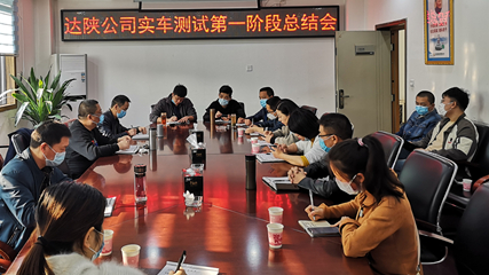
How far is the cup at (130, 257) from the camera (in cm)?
174.1
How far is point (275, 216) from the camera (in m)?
2.340
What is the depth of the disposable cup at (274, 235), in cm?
195.0
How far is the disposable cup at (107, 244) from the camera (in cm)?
208.7
